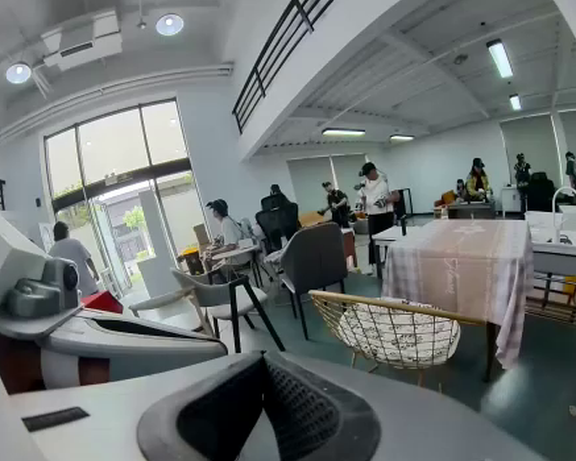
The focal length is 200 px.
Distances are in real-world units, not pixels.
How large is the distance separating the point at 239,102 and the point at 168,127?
176.2cm

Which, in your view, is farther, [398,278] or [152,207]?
[152,207]

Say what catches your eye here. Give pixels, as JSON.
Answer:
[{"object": "chair", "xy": [398, 329]}]

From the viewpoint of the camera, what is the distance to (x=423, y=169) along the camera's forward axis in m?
5.114

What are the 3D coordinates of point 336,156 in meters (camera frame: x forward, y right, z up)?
(5.657, 1.423, 2.158)

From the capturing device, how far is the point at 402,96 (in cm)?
316.6

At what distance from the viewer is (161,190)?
4016 millimetres

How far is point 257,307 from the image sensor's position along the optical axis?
1.132 meters

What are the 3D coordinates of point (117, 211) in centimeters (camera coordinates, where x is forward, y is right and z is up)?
(360.9, -384.2, 54.3)

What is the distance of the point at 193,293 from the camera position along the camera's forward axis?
3.305ft

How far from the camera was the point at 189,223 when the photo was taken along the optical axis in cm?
429.3

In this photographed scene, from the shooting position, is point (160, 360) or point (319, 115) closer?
point (160, 360)

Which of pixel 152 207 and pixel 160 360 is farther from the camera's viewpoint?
pixel 152 207

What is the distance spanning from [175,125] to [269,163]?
2.442 metres

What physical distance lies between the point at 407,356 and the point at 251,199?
4.422 metres

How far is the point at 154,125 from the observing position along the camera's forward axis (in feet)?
12.547

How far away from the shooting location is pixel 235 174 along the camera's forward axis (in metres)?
4.418

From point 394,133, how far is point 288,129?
3.145m
